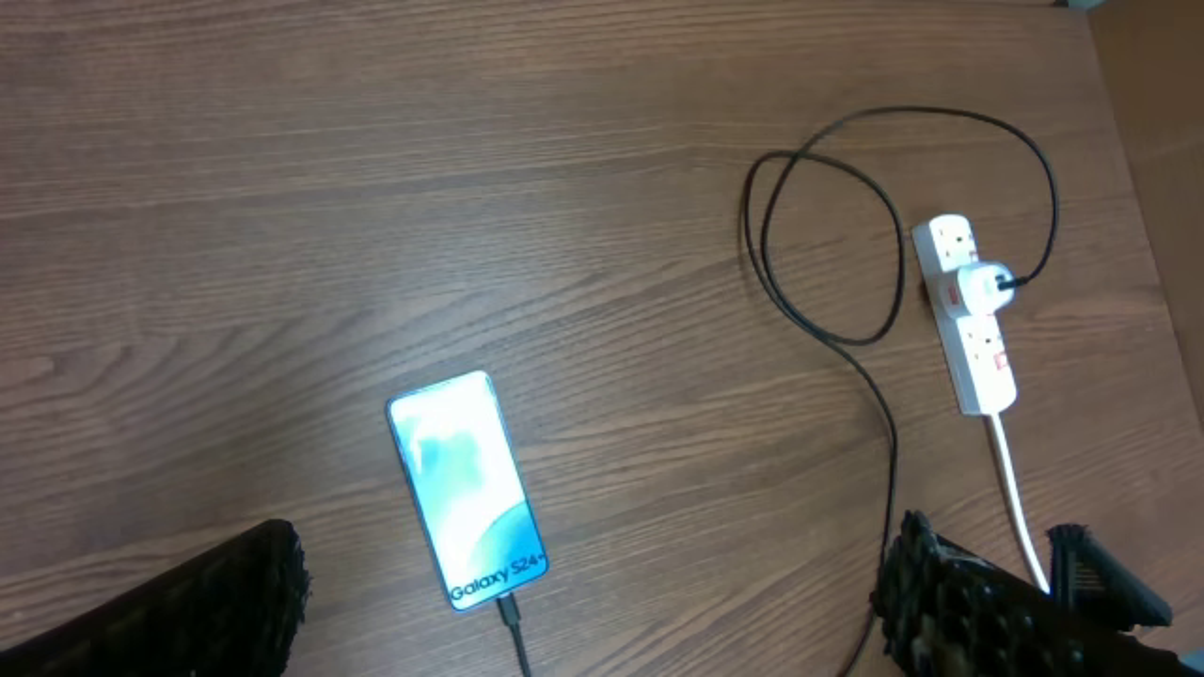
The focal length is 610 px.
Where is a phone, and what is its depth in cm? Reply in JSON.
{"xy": [444, 416], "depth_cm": 44.1}
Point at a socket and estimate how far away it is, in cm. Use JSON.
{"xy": [971, 337], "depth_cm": 61.7}
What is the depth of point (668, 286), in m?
0.531
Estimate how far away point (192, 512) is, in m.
0.385
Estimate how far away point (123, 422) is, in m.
0.379
